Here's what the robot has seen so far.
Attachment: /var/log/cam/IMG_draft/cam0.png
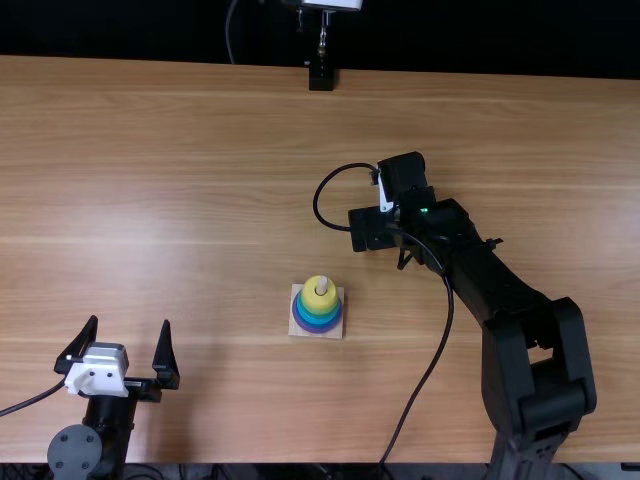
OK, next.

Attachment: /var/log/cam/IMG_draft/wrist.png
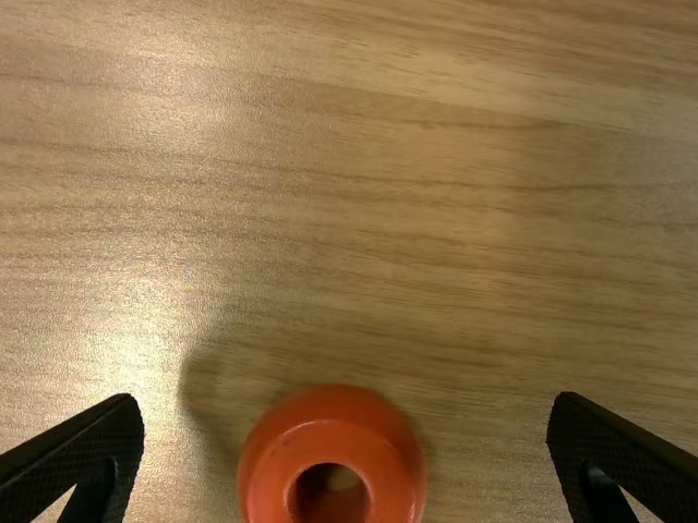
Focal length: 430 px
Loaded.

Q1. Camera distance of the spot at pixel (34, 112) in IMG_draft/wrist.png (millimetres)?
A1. 107 mm.

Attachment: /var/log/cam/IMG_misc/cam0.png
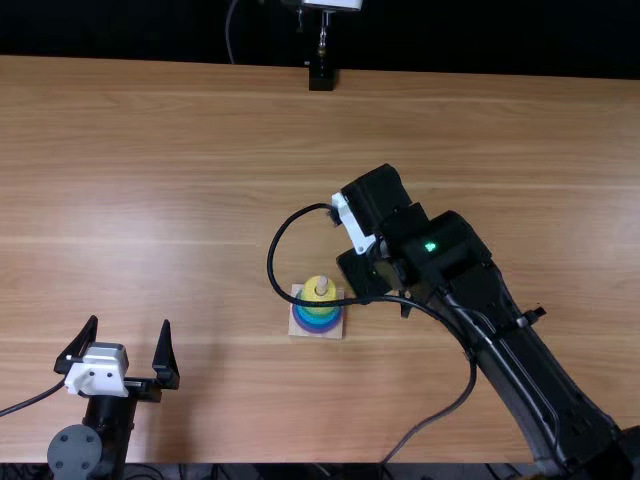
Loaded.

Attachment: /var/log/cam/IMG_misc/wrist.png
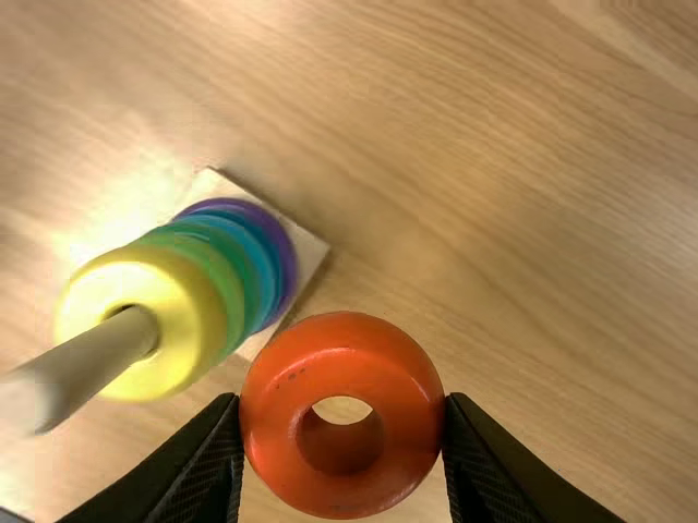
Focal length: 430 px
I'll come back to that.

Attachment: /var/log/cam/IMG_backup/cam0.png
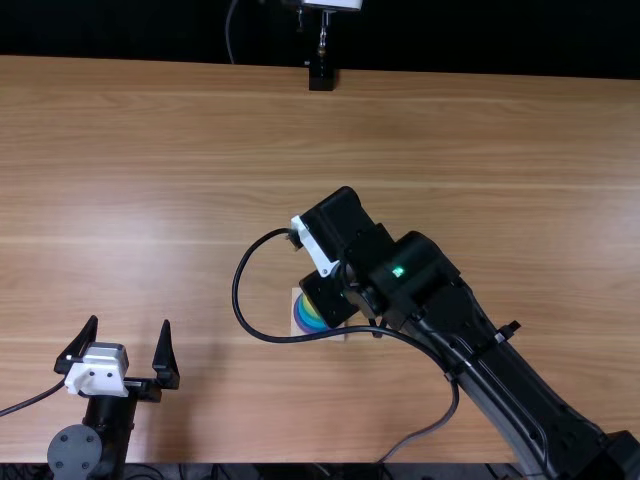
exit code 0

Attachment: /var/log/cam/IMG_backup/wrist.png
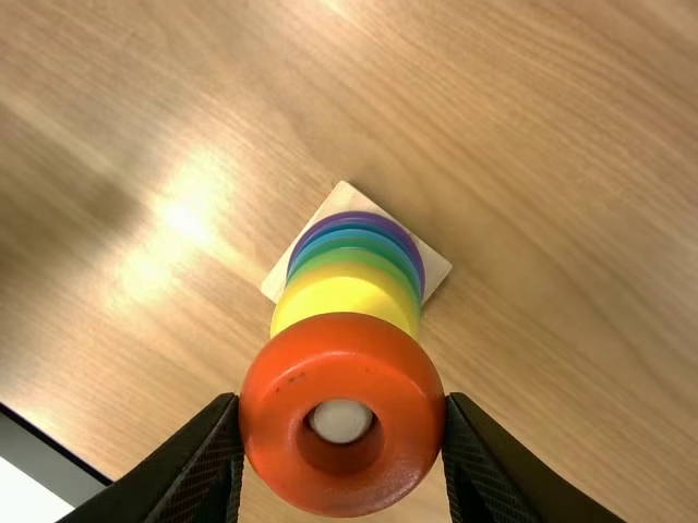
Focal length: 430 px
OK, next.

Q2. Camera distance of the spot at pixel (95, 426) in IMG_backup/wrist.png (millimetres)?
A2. 291 mm.

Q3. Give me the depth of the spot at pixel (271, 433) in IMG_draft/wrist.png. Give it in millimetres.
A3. 93 mm.

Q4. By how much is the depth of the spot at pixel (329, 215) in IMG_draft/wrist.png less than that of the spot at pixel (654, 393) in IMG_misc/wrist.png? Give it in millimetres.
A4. 178 mm.

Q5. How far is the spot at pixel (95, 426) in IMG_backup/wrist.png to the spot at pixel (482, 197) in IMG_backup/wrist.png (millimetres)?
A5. 303 mm.

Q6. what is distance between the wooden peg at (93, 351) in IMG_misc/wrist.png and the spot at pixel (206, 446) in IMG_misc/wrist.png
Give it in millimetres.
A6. 49 mm.

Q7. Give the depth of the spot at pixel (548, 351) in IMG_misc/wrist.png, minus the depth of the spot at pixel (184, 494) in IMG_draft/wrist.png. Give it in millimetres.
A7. 168 mm.

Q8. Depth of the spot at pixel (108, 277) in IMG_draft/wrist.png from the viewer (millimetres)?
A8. 108 mm.

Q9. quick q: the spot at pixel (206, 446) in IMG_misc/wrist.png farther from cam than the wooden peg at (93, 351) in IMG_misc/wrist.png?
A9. No.

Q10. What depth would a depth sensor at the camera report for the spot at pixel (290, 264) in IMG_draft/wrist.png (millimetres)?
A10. 108 mm.

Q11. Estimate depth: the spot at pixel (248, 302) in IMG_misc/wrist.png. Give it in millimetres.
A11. 168 mm.

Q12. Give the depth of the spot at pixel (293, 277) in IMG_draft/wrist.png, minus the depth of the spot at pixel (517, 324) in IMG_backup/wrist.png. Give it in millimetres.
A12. -165 mm.

